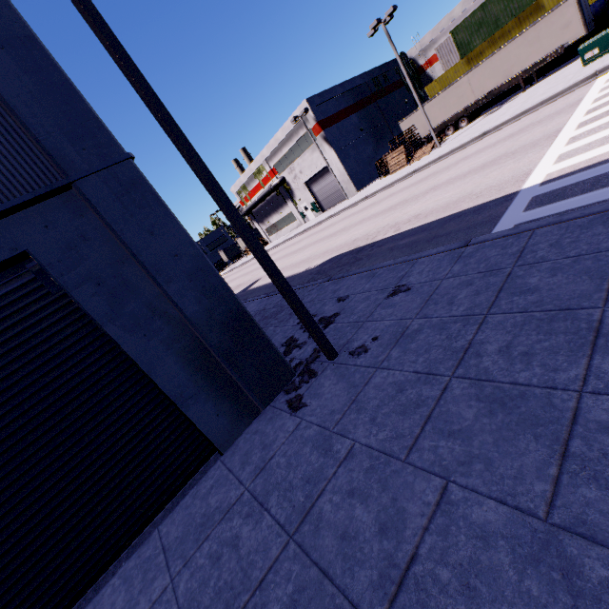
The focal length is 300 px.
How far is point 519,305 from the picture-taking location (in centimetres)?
418

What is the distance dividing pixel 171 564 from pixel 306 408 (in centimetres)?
265

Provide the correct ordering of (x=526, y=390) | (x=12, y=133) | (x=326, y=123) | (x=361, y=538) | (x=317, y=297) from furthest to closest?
(x=326, y=123), (x=317, y=297), (x=12, y=133), (x=526, y=390), (x=361, y=538)

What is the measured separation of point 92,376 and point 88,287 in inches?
56.2

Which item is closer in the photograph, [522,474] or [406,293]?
[522,474]

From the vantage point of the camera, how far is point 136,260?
16.2 ft

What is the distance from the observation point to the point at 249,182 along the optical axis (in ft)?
153

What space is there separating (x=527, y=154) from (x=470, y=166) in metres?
3.63

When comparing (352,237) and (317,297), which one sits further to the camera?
(352,237)

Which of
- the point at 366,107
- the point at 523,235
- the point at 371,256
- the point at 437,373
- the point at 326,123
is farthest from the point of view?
the point at 366,107

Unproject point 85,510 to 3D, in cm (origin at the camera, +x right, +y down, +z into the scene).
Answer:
(-338, 318, 470)

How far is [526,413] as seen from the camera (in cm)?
290

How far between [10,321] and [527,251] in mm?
8152

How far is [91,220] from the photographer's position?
4793mm

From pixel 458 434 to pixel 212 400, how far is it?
4.07 meters

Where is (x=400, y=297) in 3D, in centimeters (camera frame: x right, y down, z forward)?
(204, -15, 650)

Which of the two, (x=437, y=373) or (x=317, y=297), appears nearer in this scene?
(x=437, y=373)

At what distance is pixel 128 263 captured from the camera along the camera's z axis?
197 inches

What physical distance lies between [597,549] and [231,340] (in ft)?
16.3

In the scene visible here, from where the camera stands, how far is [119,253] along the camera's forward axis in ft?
16.3

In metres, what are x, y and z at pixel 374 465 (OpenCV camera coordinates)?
(0.78, 1.80, 3.40)

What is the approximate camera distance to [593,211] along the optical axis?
496 centimetres

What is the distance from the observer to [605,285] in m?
3.61
